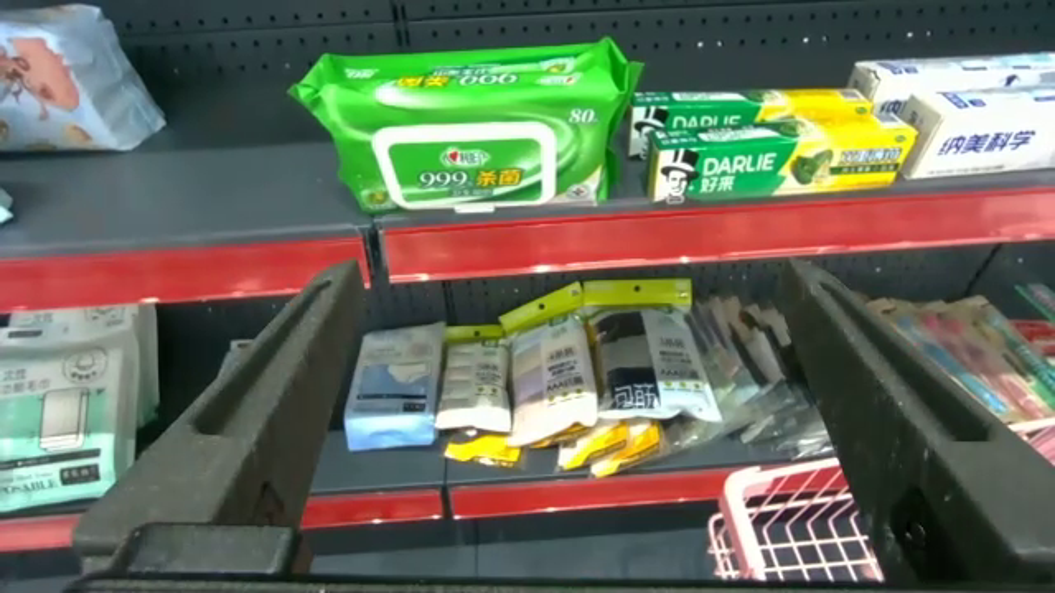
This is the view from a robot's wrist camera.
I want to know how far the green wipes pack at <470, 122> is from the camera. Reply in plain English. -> It's 33.2 centimetres away.
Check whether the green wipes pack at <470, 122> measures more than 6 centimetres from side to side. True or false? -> true
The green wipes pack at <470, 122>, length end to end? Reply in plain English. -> About 18.1 centimetres.
